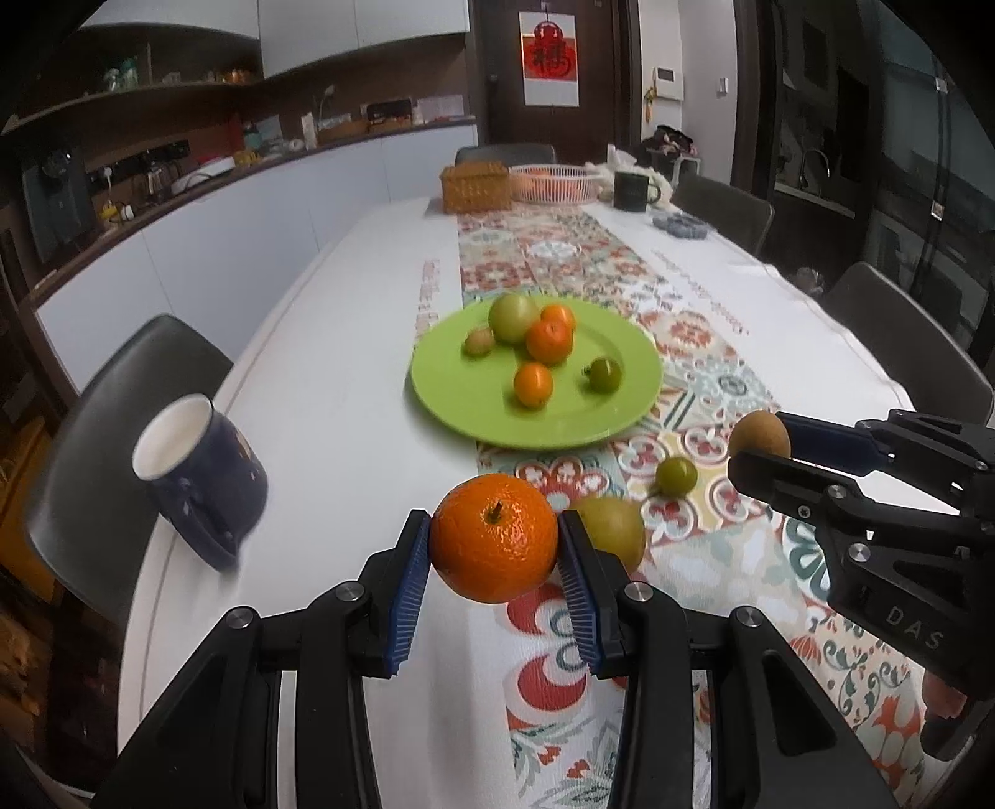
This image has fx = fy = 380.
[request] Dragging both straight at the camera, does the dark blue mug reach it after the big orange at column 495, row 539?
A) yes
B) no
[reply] A
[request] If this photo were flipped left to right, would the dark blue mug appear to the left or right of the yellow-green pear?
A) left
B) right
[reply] B
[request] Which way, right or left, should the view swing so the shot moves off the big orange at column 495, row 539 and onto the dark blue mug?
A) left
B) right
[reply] A
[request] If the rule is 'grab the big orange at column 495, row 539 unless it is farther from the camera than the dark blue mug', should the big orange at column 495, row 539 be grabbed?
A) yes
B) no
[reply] A
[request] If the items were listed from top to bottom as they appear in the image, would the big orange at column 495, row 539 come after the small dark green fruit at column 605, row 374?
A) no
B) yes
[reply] B
